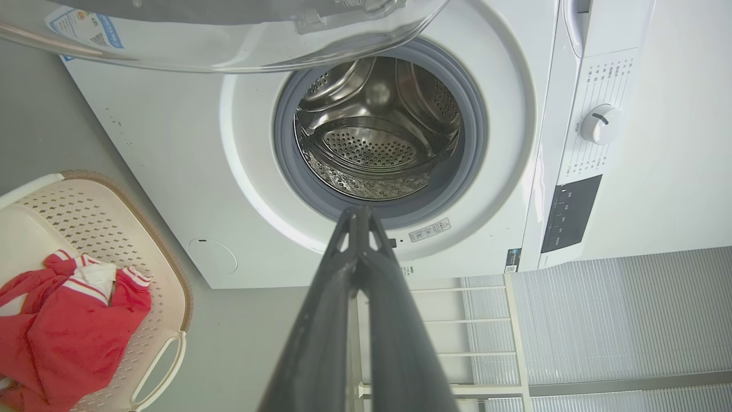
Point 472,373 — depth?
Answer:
69 inches
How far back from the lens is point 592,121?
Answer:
16 inches
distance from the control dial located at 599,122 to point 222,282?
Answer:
31 inches
